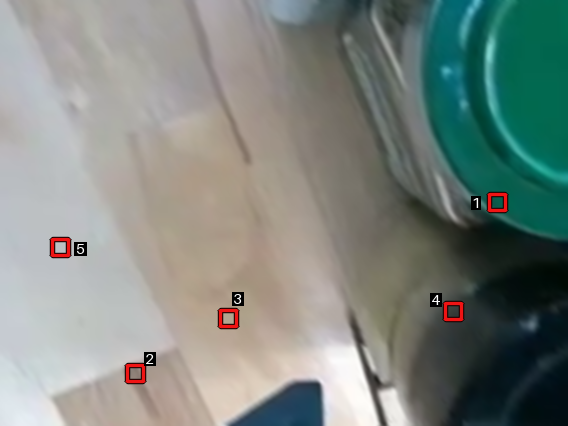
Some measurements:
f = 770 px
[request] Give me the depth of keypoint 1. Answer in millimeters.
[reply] 99 millimeters.
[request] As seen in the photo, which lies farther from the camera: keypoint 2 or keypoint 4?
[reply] Keypoint 2.
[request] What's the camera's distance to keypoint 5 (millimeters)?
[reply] 253 millimeters.
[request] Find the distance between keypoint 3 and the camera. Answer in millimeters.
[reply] 257 millimeters.
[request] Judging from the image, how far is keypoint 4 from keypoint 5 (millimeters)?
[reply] 162 millimeters.
